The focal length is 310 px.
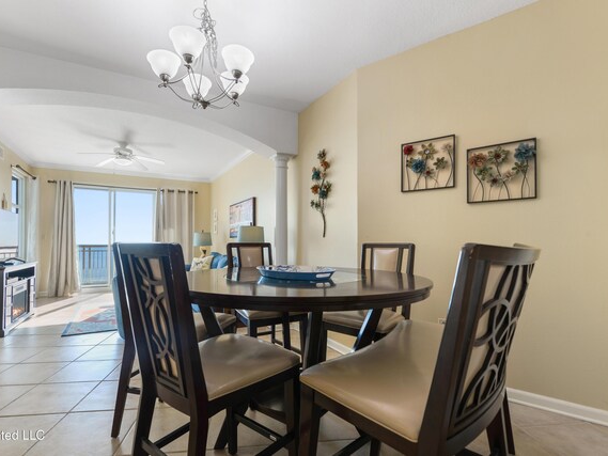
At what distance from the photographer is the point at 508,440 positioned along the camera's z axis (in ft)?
4.81

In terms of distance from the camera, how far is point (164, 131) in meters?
4.08

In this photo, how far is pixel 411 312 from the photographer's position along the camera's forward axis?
8.11 feet

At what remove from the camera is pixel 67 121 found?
3.66 m

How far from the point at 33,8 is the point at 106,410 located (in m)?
2.52

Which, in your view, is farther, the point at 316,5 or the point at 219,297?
the point at 316,5

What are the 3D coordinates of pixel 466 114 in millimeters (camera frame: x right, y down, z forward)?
(1126, -789, 2193)

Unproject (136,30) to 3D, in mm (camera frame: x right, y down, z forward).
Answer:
(-1170, -1375, 2103)

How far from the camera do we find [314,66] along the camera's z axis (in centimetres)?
265

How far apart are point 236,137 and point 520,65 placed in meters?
2.53

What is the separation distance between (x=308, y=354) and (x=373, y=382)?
39 cm

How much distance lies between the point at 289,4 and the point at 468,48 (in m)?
1.28

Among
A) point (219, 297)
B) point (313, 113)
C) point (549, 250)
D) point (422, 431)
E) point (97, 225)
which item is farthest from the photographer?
point (97, 225)

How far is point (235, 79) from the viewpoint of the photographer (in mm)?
1781

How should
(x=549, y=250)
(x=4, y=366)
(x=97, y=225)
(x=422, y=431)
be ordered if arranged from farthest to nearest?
1. (x=97, y=225)
2. (x=4, y=366)
3. (x=549, y=250)
4. (x=422, y=431)

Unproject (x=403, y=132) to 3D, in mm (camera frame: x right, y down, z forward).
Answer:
(783, -754, 2479)

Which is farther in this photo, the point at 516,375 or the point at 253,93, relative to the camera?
the point at 253,93

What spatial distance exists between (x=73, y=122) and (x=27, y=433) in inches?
138

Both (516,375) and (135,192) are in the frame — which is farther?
(135,192)

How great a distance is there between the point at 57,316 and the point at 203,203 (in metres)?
3.54

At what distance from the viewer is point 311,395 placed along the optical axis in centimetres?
105

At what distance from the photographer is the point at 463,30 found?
222cm

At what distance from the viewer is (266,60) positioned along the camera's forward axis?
2.52m
